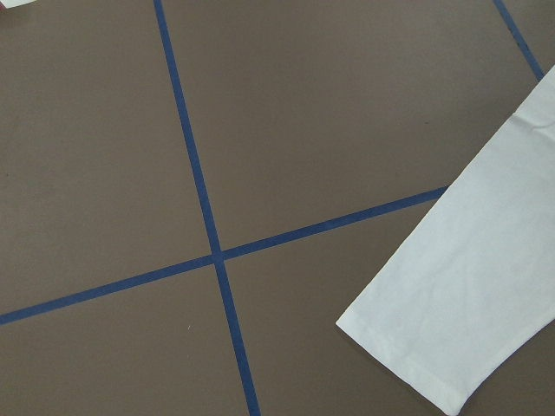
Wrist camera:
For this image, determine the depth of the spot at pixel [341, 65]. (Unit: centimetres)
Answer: 47.2
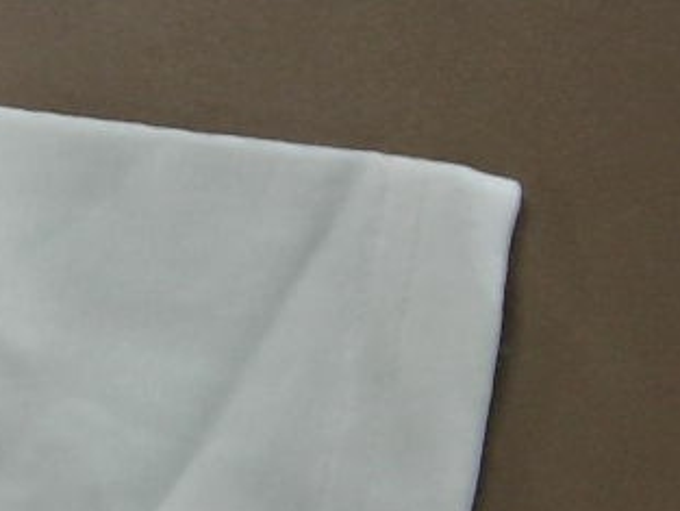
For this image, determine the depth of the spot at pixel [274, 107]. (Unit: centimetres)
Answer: 16.1
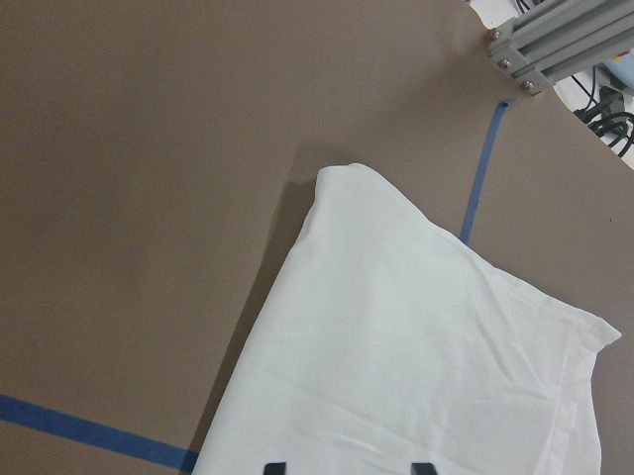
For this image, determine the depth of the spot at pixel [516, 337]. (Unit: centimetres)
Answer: 37.9
